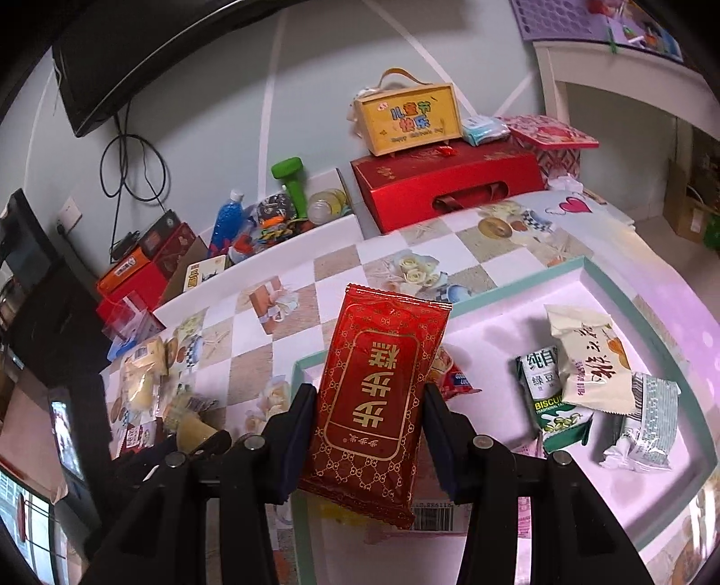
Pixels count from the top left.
Q1. The beige packet at (590, 360) is how far from the red gift box at (450, 180)?
A. 82.9 cm B. 55.6 cm C. 37.3 cm D. 123.5 cm
A1. C. 37.3 cm

Q2. The yellow box at (405, 117) is how far from the green biscuit packet at (549, 396)?
A. 368.2 cm B. 54.4 cm C. 194.6 cm D. 102.9 cm
A2. B. 54.4 cm

Q3. The spot at (326, 419) is how far from the spot at (538, 353)?
A. 5.8 cm B. 15.0 cm C. 24.3 cm D. 9.3 cm
A3. B. 15.0 cm

Q4. The spot at (488, 147) is how far from the spot at (364, 549)?
A. 36.0 cm B. 108.4 cm C. 62.5 cm D. 188.0 cm
A4. C. 62.5 cm

Q5. The spot at (279, 340) is how far from the spot at (215, 190)?
A. 365.2 cm B. 190.3 cm C. 51.7 cm D. 99.2 cm
A5. C. 51.7 cm

